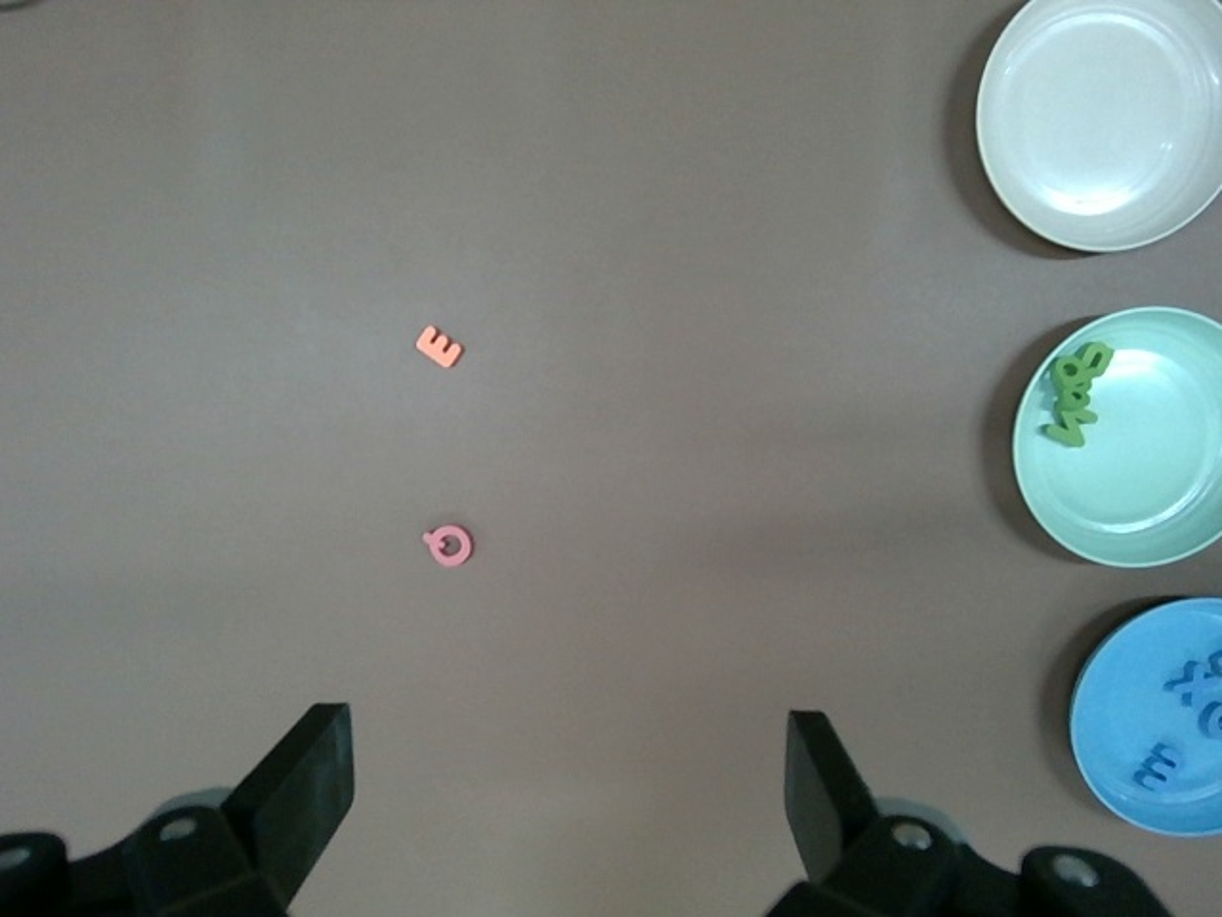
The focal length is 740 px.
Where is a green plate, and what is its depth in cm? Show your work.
Position in the image: (1131, 497)
Edges: (1117, 314), (1117, 566)
Span in the image = 566 - 314 = 252 px
True span: about 19.4 cm
Depth = focal length * true span / span in the image = 740 * 19.4 / 252 = 57.0 cm
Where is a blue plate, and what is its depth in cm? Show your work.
Position in the image: (1148, 698)
Edges: (1146, 614), (1146, 828)
Span in the image = 828 - 614 = 214 px
True span: about 17.6 cm
Depth = focal length * true span / span in the image = 740 * 17.6 / 214 = 60.9 cm
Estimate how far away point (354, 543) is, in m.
0.597
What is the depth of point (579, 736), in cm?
61.3
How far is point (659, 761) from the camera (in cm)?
61.5
